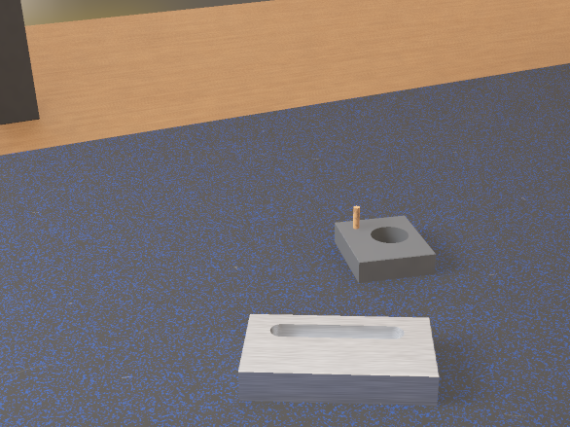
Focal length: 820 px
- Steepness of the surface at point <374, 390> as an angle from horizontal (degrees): 90
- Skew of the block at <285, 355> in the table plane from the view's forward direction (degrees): 86
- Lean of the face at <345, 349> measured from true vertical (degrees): 90
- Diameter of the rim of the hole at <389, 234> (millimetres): 29
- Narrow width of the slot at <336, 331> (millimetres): 14
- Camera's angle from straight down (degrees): 66
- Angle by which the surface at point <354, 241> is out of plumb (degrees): 89
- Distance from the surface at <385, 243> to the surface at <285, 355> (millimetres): 168
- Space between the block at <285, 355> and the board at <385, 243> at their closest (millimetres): 79
